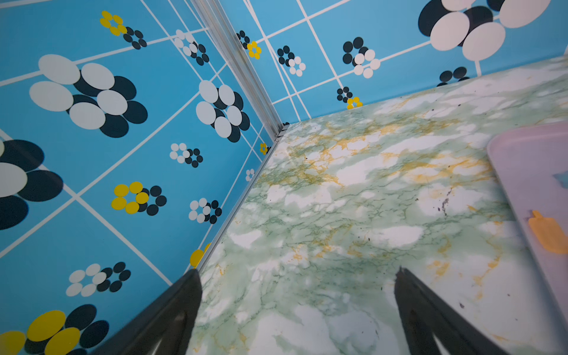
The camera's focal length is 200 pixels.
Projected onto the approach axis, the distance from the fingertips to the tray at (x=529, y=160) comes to 0.13 meters.
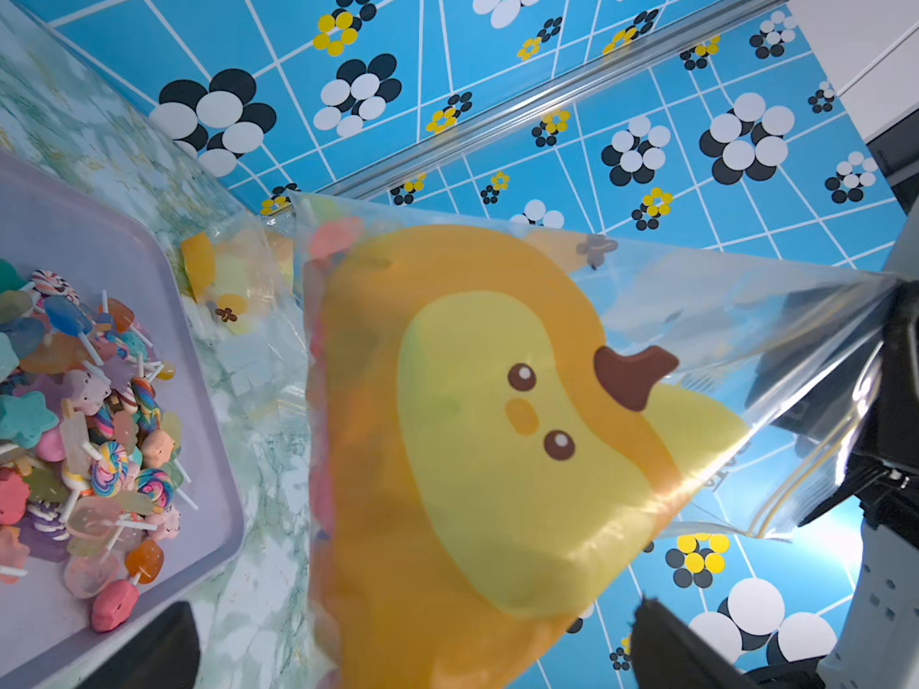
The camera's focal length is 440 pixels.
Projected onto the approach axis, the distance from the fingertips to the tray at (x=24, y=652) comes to 0.06 meters.
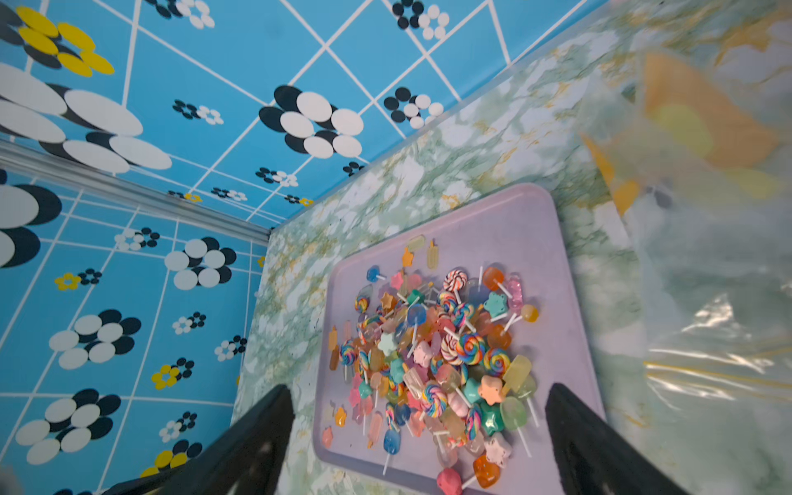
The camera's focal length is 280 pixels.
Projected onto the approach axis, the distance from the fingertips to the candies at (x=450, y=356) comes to 0.13 meters.
